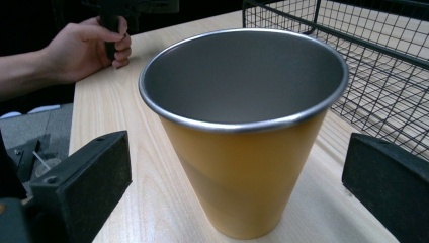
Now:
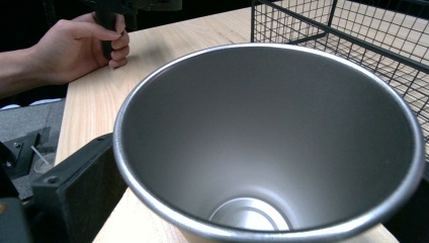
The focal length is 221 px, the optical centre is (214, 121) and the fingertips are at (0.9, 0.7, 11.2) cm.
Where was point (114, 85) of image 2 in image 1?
[119, 83]
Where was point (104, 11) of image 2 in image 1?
[109, 15]
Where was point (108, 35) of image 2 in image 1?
[112, 37]
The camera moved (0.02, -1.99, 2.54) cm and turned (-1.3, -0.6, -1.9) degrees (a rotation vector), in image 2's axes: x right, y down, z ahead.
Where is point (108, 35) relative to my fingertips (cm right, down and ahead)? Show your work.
Match in image 1: (112, 37)
Lens distortion: small
Without the rotation = (112, 37) rotated by (1.3, 0.6, 1.9) degrees = (117, 28)
Parallax in x = 117 − 108 = 9 px, too small to triangulate
Depth by eye ≈ 28.7 cm
Right of the camera = (x − centre x) × depth ÷ focal length = (108 − 214) × 28.7 ÷ 221 = -13.8 cm
Down from the camera = (y − centre y) × depth ÷ focal length = (35 − 121) × 28.7 ÷ 221 = -11.2 cm
From the fingertips = (right, down, depth) − fingertips = (-13.8, -11.2, 28.7) − (0.9, 0.7, 11.2) = (-14.7, -11.9, 17.5) cm
Would closing now pinch that exact spot? no
